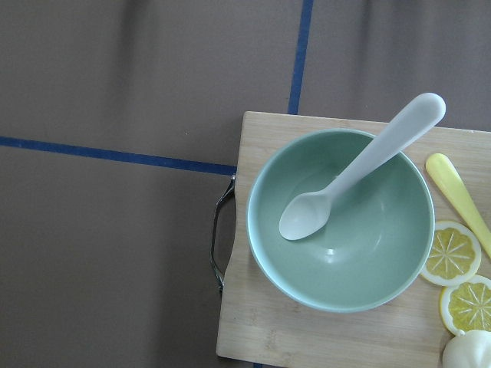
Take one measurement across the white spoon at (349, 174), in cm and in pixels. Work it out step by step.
Physical size ≈ 16.0 cm
Edges: (282, 236), (437, 95)
Size in pixels = √((437 − 282)² + (236 − 95)²) = 210 px
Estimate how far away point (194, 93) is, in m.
0.367
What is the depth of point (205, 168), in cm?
36.3
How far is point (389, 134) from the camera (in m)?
0.248
